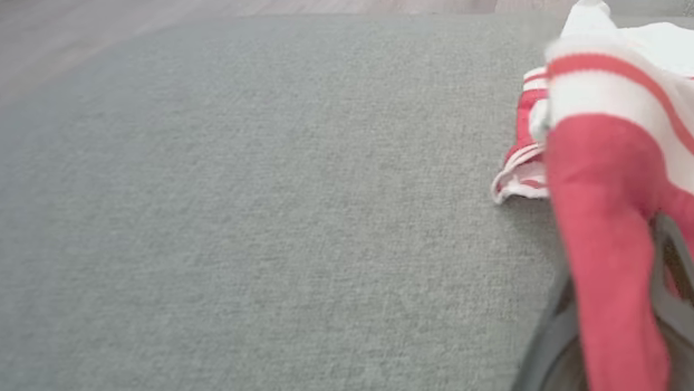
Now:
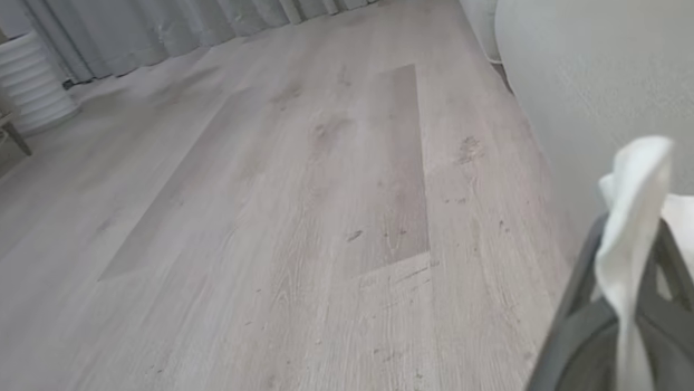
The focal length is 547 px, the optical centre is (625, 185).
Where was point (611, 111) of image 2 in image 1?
out of view
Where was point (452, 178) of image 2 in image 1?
[521, 3]
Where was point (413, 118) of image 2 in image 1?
out of view
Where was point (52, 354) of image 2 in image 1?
[173, 19]
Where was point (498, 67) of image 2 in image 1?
out of view
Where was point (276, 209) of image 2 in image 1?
out of view
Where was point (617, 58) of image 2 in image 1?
out of view
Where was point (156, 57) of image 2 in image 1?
out of view
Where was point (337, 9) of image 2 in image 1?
out of view
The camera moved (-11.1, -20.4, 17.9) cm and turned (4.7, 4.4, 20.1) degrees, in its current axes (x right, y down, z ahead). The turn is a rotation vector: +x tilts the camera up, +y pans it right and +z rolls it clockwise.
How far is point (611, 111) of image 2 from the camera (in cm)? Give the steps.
Same point in image 1: out of view, so can't triangulate
Depth ≈ 61.6 cm
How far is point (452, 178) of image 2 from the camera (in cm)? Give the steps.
Same point in image 1: (521, 3)
Lens distortion: small
With the camera's turn undone = (521, 3) rotated by (-4.7, -4.4, -20.1) degrees = (431, 101)
Disparity in y = 101 - 178 = -77 px
Pixels from centre = 101 - 185 = -84 px
Depth = (focal length · move down - pixels from centre · move ahead) / disparity = (547 · (-20.4) - (-84) · 17.9) / (-77) = (-11158.8 - (-1503.6)) / (-77) = -9655.2 / (-77) = 125.4 cm
